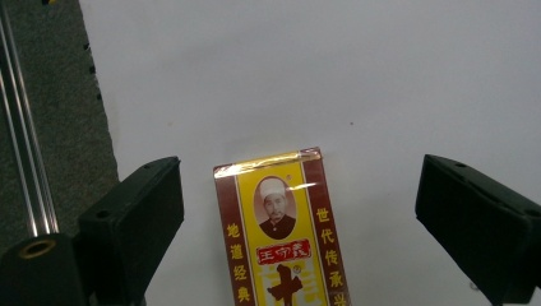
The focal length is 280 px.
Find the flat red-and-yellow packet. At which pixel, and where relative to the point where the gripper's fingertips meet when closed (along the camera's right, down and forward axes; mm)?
[281,230], offset (-4, 32, 29)

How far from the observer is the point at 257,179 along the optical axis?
0.483ft

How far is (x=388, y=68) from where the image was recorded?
171mm

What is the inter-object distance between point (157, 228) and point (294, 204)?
7.8 cm

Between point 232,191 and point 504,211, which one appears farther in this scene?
point 232,191

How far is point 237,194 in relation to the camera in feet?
0.480

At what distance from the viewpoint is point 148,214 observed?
7.5cm

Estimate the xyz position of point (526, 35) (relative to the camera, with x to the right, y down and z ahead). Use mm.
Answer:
(153, -71, 165)

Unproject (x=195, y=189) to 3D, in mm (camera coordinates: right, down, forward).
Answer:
(-48, 23, 176)

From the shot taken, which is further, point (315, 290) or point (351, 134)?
point (351, 134)

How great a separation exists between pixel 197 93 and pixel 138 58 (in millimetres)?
50

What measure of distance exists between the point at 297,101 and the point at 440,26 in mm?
100

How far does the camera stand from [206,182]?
0.577ft

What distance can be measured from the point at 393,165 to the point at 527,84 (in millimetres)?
91

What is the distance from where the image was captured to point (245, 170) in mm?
148

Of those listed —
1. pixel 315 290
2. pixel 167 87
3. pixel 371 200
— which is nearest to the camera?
pixel 315 290

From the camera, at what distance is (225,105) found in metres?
0.180

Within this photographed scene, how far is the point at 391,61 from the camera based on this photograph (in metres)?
0.171
